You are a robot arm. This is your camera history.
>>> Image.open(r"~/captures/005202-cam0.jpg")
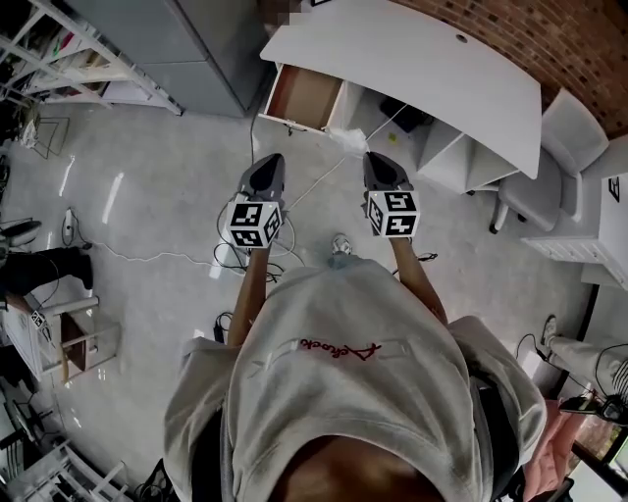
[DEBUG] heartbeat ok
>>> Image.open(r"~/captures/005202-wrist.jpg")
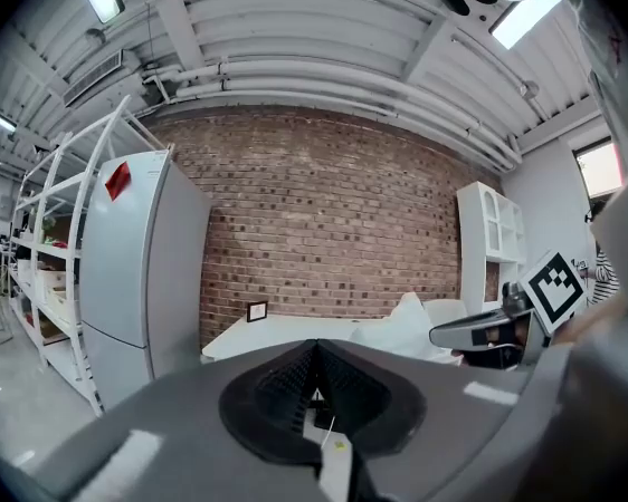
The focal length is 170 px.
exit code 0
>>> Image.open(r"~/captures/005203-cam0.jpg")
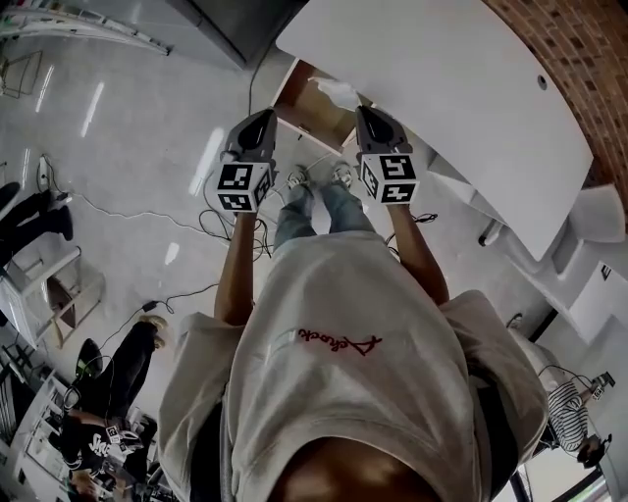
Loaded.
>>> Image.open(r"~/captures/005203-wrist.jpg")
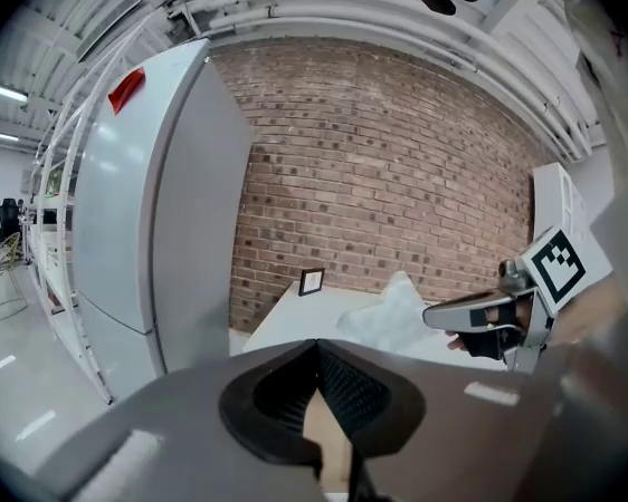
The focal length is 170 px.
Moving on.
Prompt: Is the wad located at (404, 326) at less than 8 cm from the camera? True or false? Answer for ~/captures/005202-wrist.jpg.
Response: false

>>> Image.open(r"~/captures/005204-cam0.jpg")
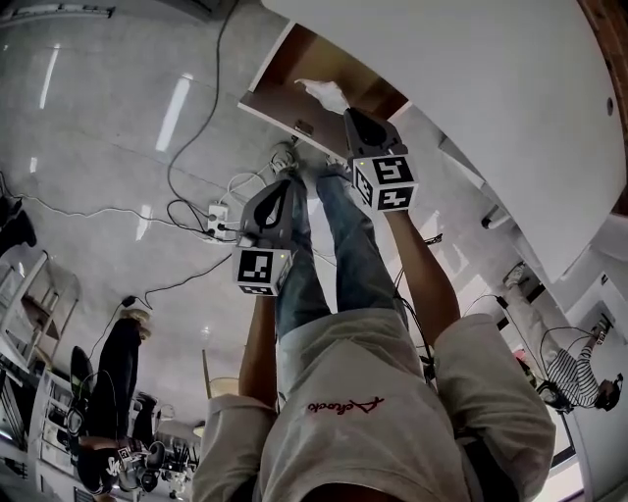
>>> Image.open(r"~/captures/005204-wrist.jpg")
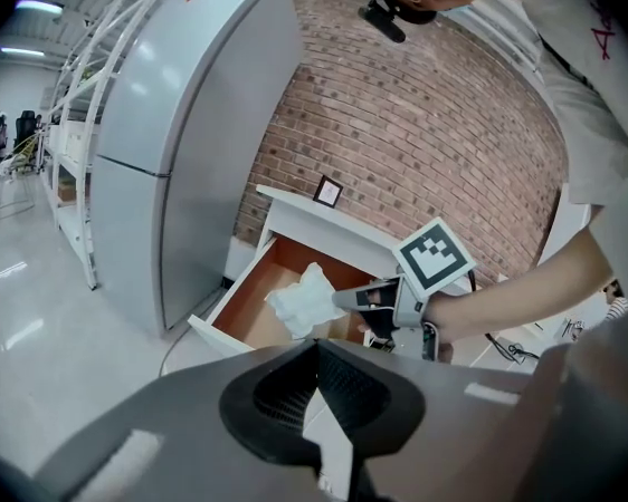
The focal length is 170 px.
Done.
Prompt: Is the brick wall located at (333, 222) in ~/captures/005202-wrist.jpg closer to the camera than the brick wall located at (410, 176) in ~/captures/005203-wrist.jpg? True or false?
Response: false

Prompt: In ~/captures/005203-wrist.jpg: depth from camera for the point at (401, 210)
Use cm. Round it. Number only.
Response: 84

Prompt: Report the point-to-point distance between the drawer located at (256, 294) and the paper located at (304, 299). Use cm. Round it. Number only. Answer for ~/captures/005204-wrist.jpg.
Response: 20

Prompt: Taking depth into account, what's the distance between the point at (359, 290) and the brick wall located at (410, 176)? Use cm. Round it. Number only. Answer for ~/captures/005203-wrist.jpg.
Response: 70

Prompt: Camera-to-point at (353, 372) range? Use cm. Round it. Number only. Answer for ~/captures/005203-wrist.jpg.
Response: 7

